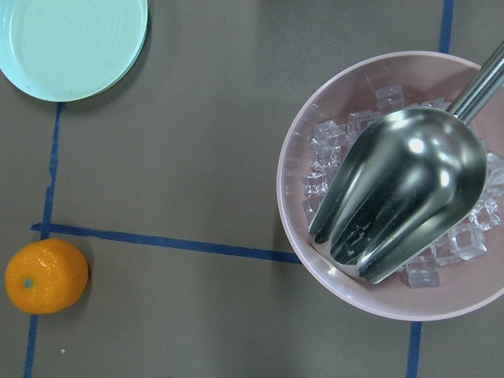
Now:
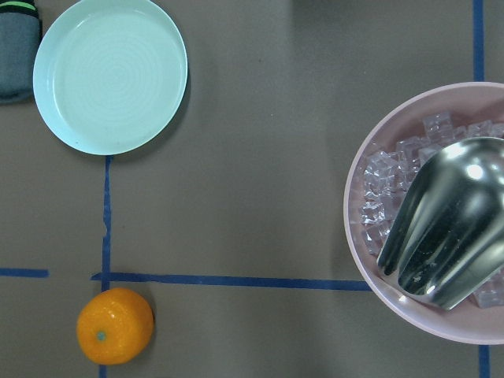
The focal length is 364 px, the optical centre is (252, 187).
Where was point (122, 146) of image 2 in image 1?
[74, 95]
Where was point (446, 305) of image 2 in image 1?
[373, 280]
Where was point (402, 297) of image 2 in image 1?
[332, 269]
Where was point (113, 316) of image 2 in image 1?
[42, 264]
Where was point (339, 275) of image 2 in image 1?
[280, 246]
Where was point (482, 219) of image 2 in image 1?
[419, 194]
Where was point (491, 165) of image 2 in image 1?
[433, 140]
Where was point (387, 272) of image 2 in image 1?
[317, 241]
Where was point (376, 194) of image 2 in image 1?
[321, 165]
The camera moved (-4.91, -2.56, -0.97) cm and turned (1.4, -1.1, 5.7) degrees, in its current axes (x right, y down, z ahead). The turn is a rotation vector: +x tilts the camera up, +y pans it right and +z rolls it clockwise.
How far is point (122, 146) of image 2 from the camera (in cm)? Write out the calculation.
Match in image 1: (74, 95)
Lens distortion: small
Without the rotation = (74, 95) rotated by (-1.4, 1.1, -5.7) degrees = (76, 123)
Shift in x = 76 - 122 = -46 px
Pixels from centre = 76 - 252 = -176 px
Depth = (focal length * move right - pixels from centre * move ahead) / shift = (364 * (-4.91) - (-176) * (-0.97)) / (-46) = (-1787.24 - 170.72) / (-46) = -1957.96 / (-46) = 42.6 cm
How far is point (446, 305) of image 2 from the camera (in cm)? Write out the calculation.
Match in image 1: (373, 280)
Lens distortion: small
Without the rotation = (373, 280) rotated by (-1.4, 1.1, -5.7) degrees = (391, 277)
Shift in x = 391 - 446 = -55 px
Pixels from centre = 391 - 252 = 139 px
Depth = (focal length * move right - pixels from centre * move ahead) / shift = (364 * (-4.91) - 139 * (-0.97)) / (-55) = (-1787.24 - (-134.83)) / (-55) = -1652.41 / (-55) = 30.0 cm
